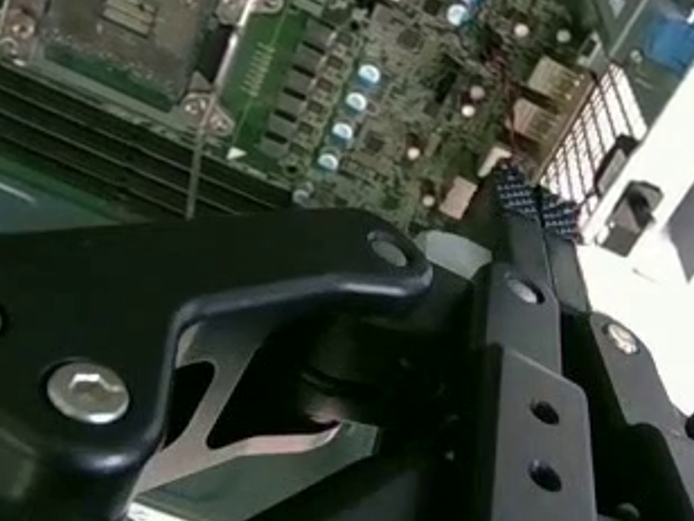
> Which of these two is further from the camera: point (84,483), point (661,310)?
point (661,310)
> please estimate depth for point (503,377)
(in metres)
0.094 metres
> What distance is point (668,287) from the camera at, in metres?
0.404 metres
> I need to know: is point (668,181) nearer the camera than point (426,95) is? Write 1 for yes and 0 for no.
1
